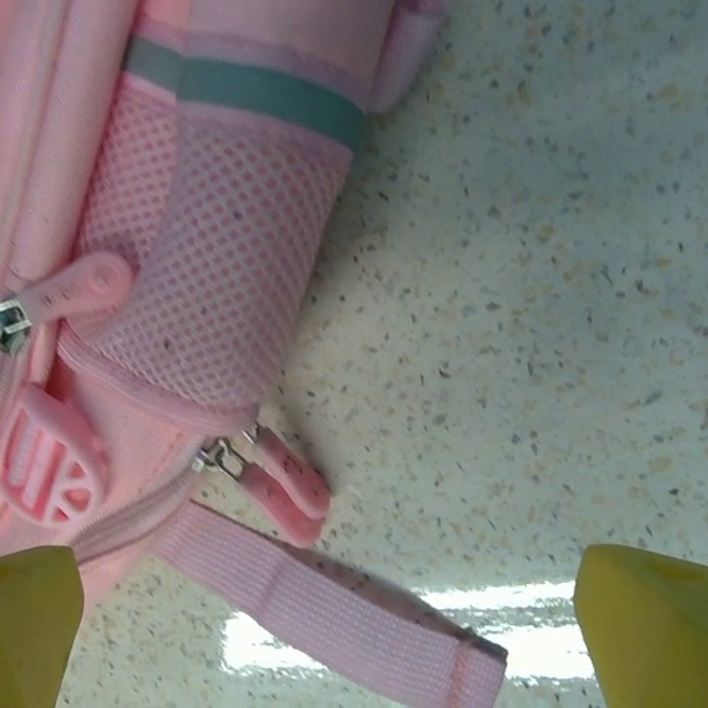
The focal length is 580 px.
Input: If a person looks straight into the lens, is the teal strip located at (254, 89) on their right side relative to the zip slider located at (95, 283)?
1: no
2: yes
Output: 1
Input: Which thirds line could the zip slider reach without crossing the centre of the frame: left or right?
1: left
2: right
Output: 1
Input: Using top-left origin pixel coordinates, which of the zip slider or the teal strip has the minimum vertical coordinate?
1: the teal strip
2: the zip slider
Output: 1
